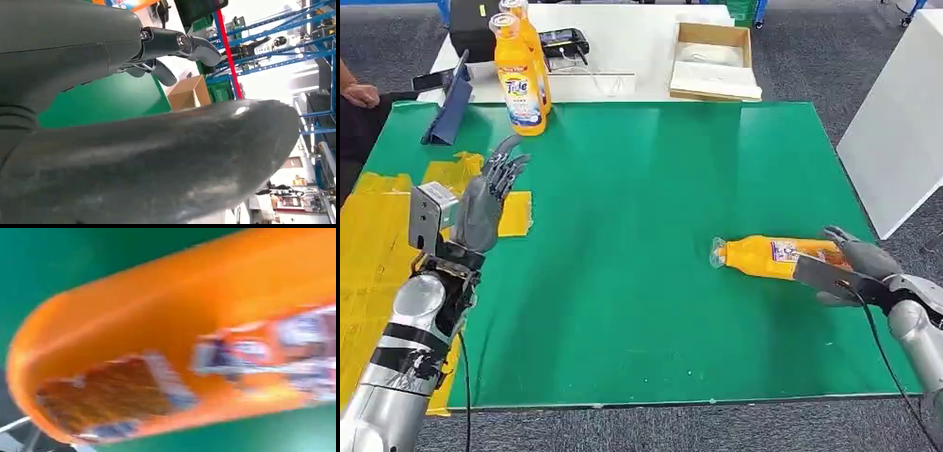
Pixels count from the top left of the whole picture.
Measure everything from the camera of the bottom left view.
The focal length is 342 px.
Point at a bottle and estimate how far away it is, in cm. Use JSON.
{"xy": [231, 347], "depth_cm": 12.8}
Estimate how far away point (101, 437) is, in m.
0.190
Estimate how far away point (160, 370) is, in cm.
14.5
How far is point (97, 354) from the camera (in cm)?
15.2
